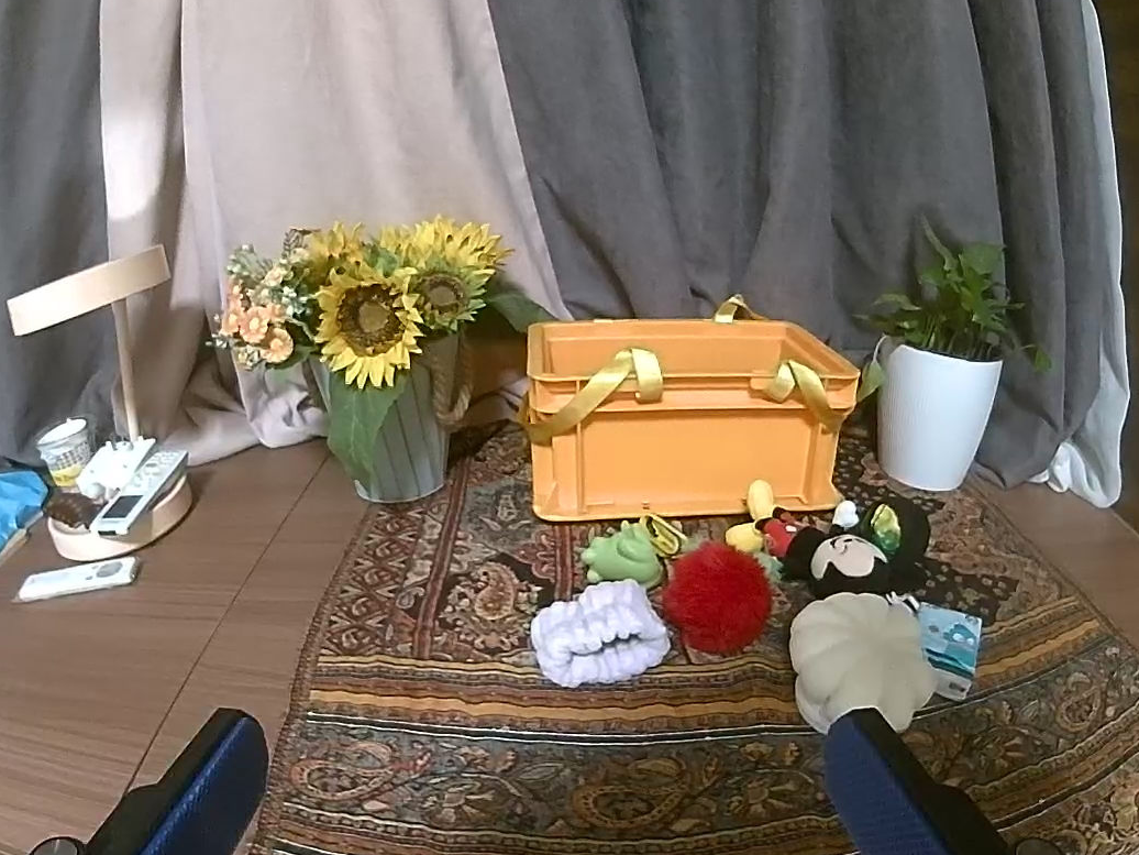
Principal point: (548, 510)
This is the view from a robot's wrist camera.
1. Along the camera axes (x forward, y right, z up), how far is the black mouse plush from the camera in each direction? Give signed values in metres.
[0.475, 0.237, -0.023]
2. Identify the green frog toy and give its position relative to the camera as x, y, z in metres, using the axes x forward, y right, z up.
[0.511, 0.057, -0.025]
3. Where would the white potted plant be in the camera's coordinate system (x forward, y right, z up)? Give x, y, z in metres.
[0.605, 0.406, 0.111]
